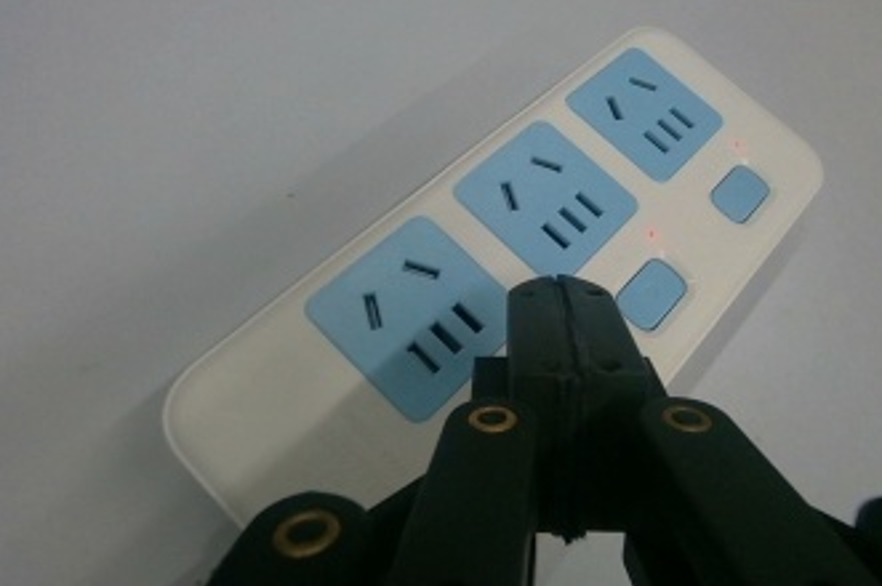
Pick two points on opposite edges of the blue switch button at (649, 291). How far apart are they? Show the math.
Physical size ≈ 1.1 cm
Endpoints: (634, 277), (668, 310)
Size in pixels = √((668 - 634)² + (310 - 277)²) = 47 px
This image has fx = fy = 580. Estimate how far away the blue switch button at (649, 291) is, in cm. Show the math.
Depth = focal length · physical size / size in pixels = 580 · 1.1 / 47 = 13.6 cm
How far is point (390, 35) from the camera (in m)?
0.19
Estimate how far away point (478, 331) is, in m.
0.12
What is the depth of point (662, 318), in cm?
13.3
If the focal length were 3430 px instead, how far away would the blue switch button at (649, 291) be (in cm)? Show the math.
Depth = focal length · physical size / size in pixels = 3430 · 1.1 / 47 = 80.3 cm
